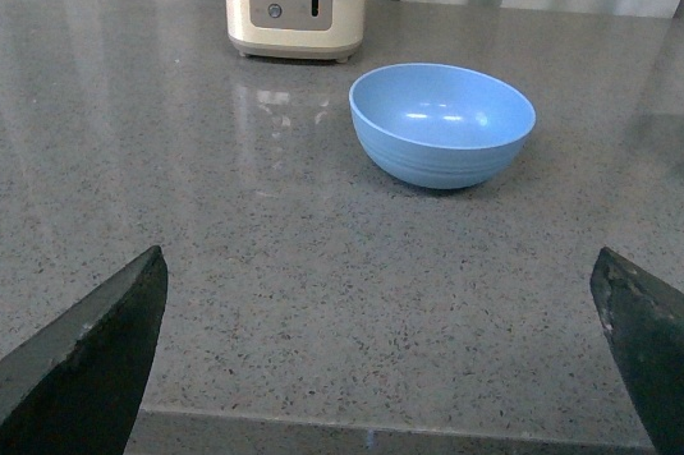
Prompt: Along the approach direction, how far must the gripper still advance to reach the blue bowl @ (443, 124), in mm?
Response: 316 mm

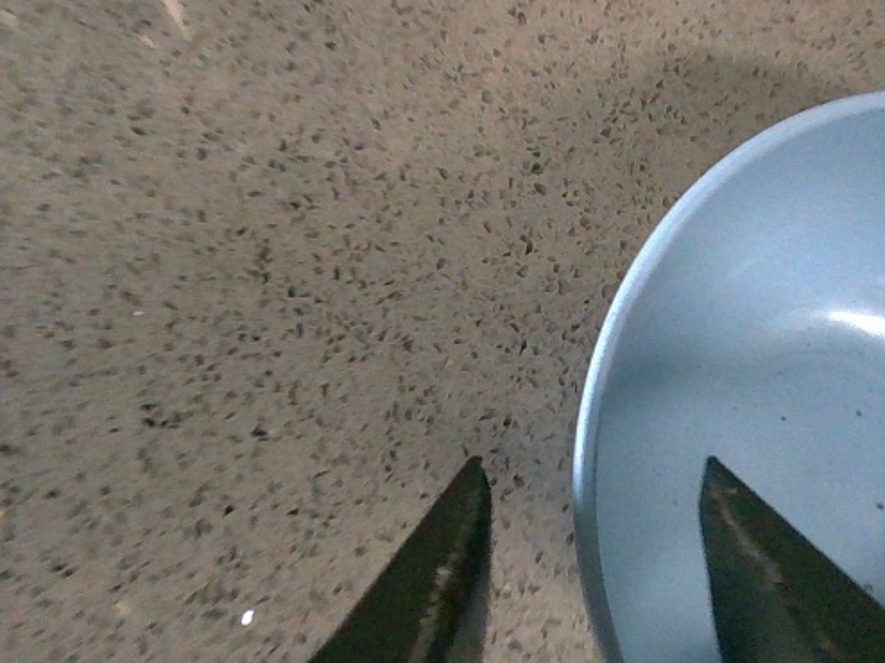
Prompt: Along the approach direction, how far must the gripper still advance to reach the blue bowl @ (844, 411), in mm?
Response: 49 mm

